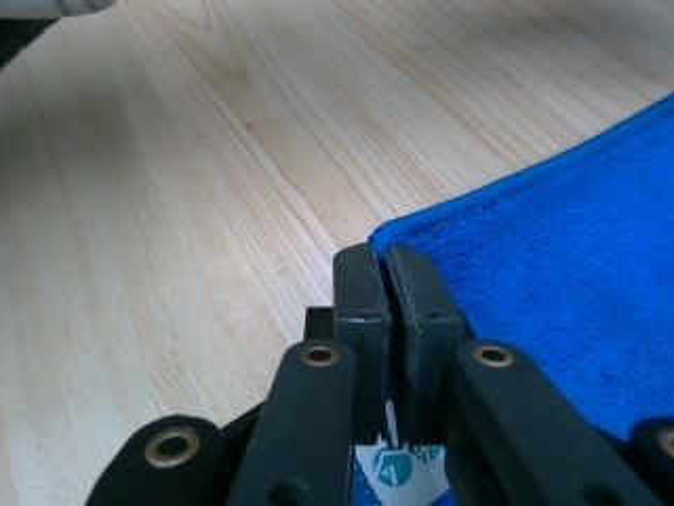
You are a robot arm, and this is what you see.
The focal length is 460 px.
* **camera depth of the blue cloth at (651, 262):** 137 millimeters
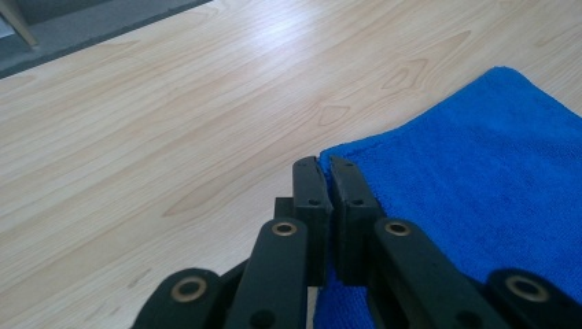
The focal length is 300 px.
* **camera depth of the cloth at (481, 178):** 207 millimeters
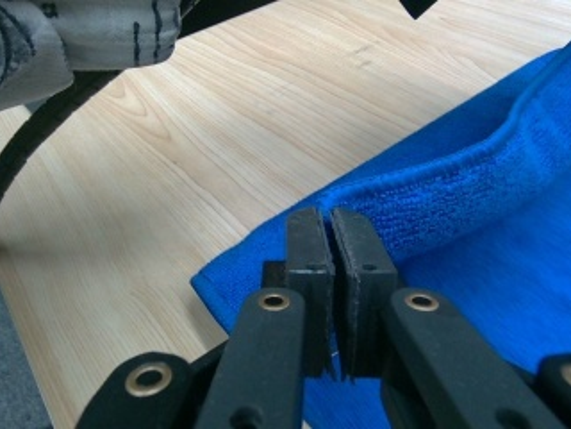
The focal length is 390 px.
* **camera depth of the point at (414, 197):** 130 millimeters
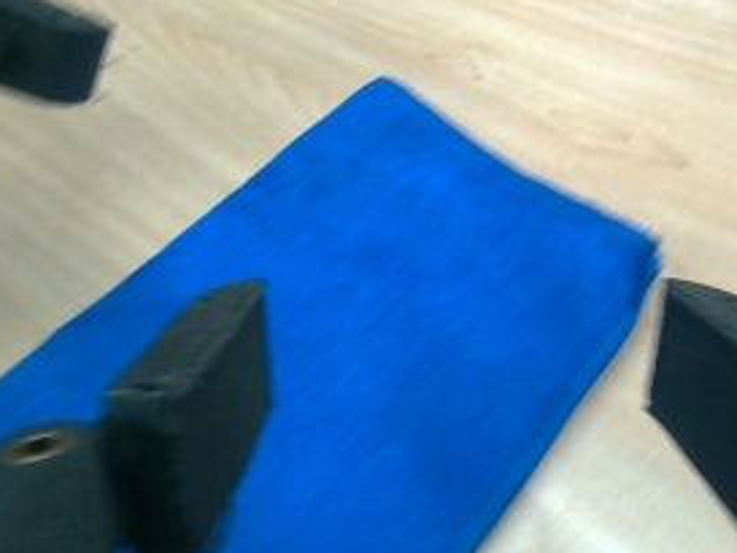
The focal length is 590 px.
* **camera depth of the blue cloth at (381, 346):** 197 millimeters
